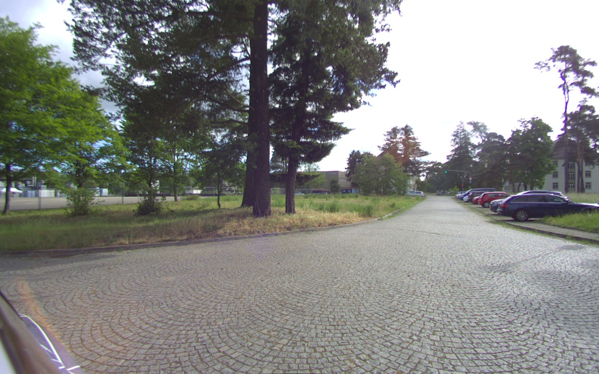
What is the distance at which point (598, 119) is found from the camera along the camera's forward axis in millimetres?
58344

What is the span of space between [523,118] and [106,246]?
287 feet

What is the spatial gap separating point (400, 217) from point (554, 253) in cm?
1170

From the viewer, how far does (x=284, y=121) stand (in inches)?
577

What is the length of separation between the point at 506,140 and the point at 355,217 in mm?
66226

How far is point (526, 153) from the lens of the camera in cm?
6370

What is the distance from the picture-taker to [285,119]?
14664mm

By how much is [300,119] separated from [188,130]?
5.56 metres

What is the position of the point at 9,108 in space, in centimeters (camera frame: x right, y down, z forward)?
(-1582, -417, 1727)

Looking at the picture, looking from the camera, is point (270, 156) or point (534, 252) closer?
point (534, 252)

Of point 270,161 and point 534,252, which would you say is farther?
point 270,161

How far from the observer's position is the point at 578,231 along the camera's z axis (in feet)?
38.3

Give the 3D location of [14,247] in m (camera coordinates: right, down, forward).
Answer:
(-7.70, 1.65, 8.54)

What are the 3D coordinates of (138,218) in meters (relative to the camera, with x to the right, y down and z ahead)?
(-7.63, 1.54, 15.15)

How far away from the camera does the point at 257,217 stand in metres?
13.3

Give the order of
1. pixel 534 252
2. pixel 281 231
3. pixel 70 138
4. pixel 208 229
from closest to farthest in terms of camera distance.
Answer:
pixel 534 252
pixel 208 229
pixel 281 231
pixel 70 138

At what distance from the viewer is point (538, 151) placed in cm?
6947

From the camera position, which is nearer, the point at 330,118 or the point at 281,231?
the point at 281,231

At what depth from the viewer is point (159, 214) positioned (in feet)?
57.6

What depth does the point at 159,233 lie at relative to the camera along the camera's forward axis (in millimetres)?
10291

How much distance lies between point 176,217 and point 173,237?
18.3ft

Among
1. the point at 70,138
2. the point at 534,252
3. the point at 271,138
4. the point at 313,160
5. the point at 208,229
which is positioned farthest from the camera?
the point at 70,138

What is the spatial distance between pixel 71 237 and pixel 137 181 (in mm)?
20041
